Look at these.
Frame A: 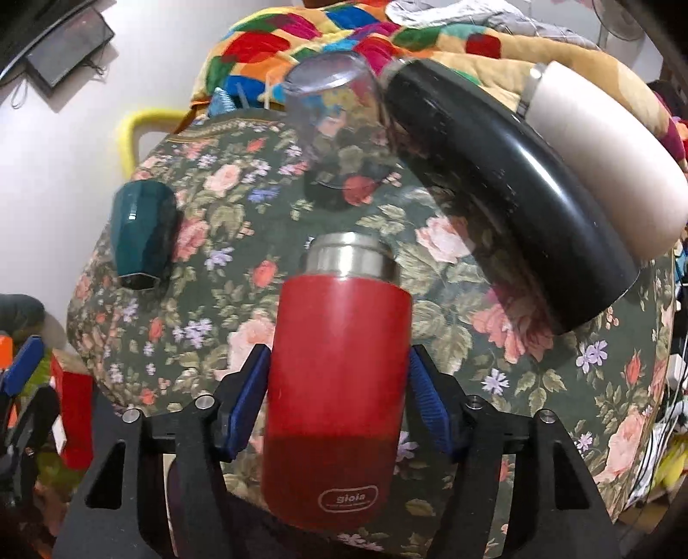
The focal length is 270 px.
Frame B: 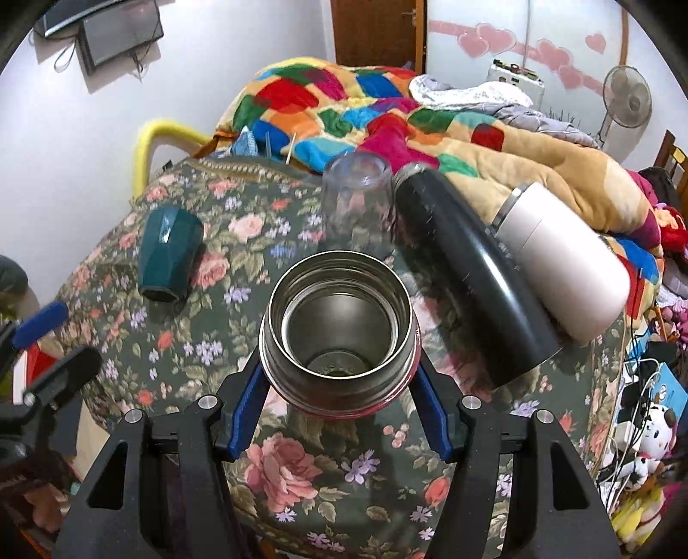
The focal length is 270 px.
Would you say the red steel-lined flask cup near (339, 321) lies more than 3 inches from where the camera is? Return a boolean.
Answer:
True
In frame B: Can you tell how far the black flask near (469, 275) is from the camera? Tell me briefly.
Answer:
Its depth is about 6.7 inches.
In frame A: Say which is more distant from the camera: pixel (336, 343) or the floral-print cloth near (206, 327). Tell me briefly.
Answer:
The floral-print cloth near (206, 327), by depth.
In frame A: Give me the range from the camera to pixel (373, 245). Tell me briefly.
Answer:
Maybe 4.3 inches.
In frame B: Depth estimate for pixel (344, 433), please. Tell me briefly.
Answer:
About 6.7 inches.
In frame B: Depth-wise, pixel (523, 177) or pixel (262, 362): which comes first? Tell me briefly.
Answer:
It looks like pixel (262, 362) is nearer.
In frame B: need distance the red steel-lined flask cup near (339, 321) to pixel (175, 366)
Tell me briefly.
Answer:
Best guess: 7.6 inches.
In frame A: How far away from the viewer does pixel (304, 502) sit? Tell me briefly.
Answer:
About 3.0 inches from the camera.
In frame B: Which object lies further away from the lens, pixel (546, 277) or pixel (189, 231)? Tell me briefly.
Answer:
Pixel (189, 231) is deeper.
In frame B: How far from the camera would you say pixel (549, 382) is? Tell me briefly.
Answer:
Looks like 6.4 inches.
